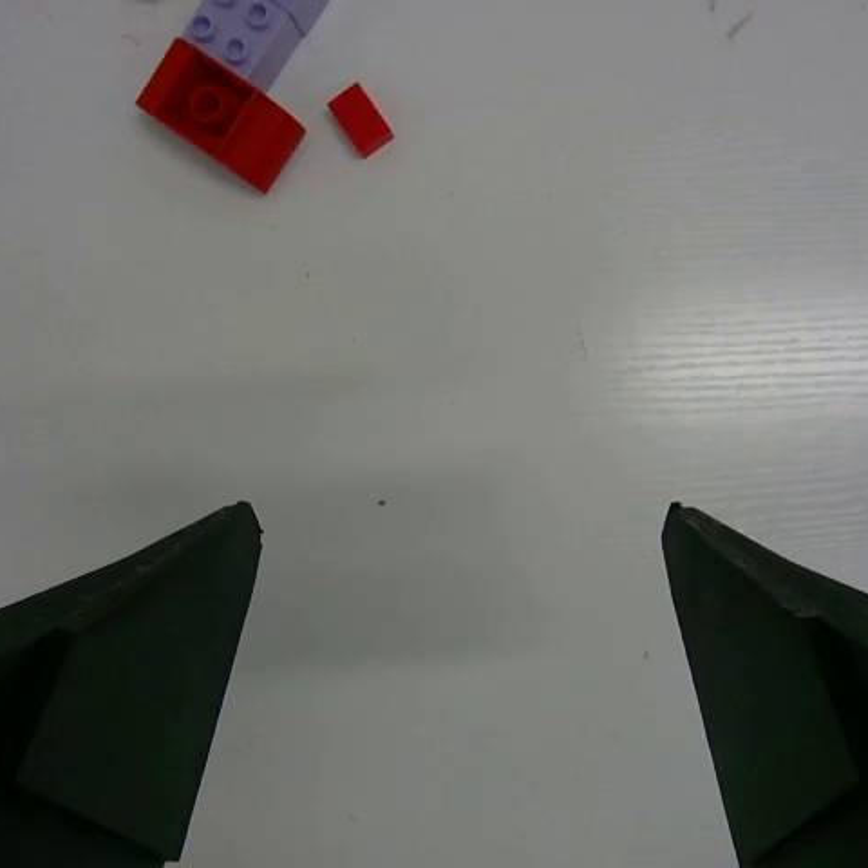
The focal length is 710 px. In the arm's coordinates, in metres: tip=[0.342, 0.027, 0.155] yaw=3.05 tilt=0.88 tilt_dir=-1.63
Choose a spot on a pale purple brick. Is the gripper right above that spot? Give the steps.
Pale purple brick: pixel (248, 35)
Going straight down, the gripper lands at: (489, 482)
Offset right in the image ≈ -0.090 m
Offset up in the image ≈ 0.177 m
Image right, in the arm's axes = (cos(yaw), sin(yaw)) = (cos(3.05), sin(3.05)) = (-0.996, 0.091)
Image up, in the arm's axes = (-sin(yaw), cos(yaw)) = (-0.091, -0.996)
Move = offset right × image right + offset up × image up = -0.090 × (-0.996, 0.091) + 0.177 × (-0.091, -0.996) = (0.074, -0.184) m
New position = tip + move = (0.342, 0.027) + (0.074, -0.184) = (0.416, -0.157) m
Length of the move = √(0.074² + (-0.184)²) = 0.198 m
Lined up (within 0.02 m)? 0.198 ≥ 0.02, so no
